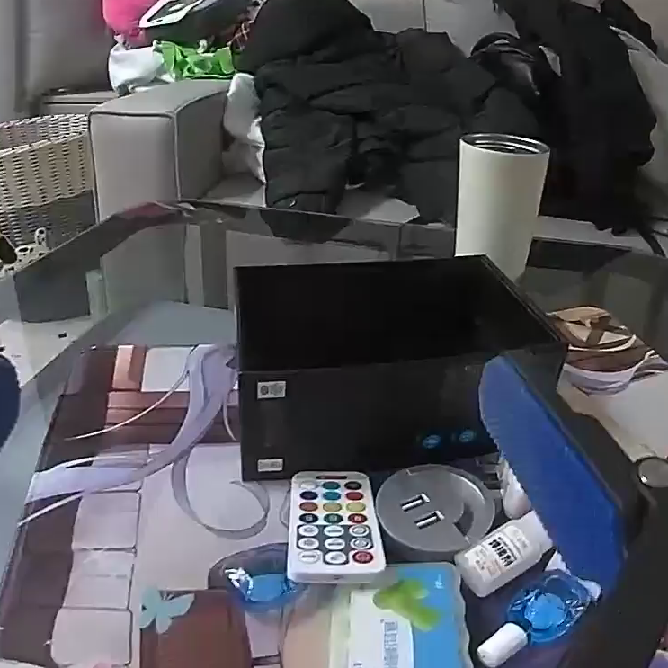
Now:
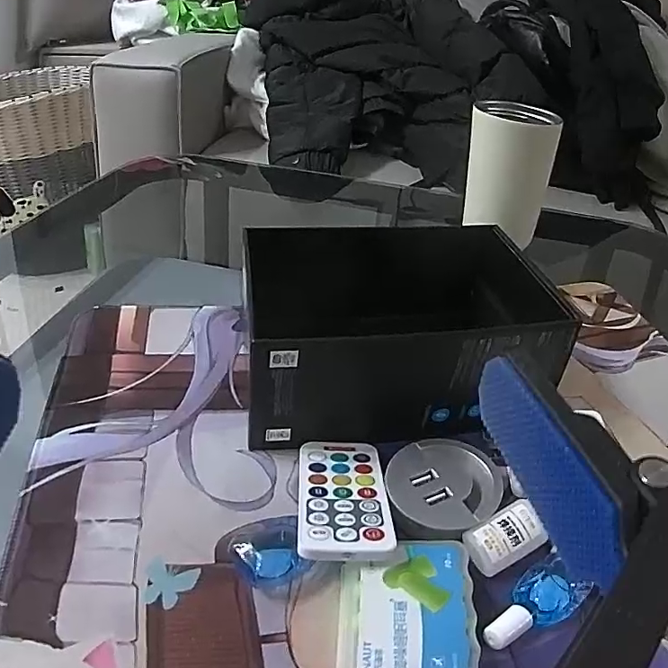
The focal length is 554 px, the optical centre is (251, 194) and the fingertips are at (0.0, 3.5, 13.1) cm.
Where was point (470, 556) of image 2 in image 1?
[462, 576]
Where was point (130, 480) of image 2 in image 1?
[126, 511]
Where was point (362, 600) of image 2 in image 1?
[352, 622]
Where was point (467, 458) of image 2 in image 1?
[458, 483]
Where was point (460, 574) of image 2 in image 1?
[452, 595]
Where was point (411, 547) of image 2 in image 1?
[401, 569]
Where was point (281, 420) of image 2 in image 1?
[273, 450]
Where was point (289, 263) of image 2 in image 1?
[277, 297]
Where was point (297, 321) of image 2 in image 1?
[286, 353]
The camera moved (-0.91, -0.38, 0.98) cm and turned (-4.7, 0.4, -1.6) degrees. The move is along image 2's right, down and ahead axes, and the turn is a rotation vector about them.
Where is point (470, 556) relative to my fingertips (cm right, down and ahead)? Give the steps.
Match in image 1: (462, 576)
Lens distortion: too large to triangulate
Estimated depth ~ 18.9 cm
Right of the camera ~ 9.6 cm
Down from the camera ~ 15.7 cm
From the fingertips = (right, down, depth) - fingertips = (9.6, 15.7, 18.9) - (0.0, 3.5, 13.1) = (9.6, 12.2, 5.8) cm
If I closed now, would that point be between the fingertips? no
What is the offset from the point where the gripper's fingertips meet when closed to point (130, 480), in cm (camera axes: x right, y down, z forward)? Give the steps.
Match in image 1: (126, 511)
Lens distortion: too large to triangulate
Estimated depth ~ 24.2 cm
Right of the camera ~ -5.9 cm
Down from the camera ~ 14.1 cm
From the fingertips = (right, down, depth) - fingertips = (-5.9, 14.1, 24.2) - (0.0, 3.5, 13.1) = (-5.9, 10.6, 11.1) cm
If I closed now, would that point be between the fingertips? no
